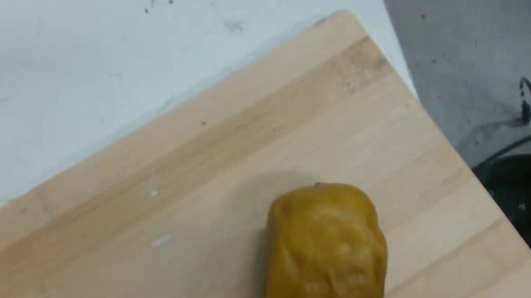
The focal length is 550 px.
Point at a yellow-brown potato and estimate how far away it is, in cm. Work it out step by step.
Position in the image: (324, 286)
Opposite edges: (263, 287), (384, 291)
Size in the image = sqrt((384 - 263)**2 + (291 - 287)**2) = 121 px
Real size ~ 5.2 cm
Distance from the camera = focal length * real size / size in the image = 550 * 5.2 / 121 = 23.6 cm
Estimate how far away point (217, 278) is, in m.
0.279
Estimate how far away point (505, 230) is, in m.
0.290
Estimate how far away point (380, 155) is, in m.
0.298
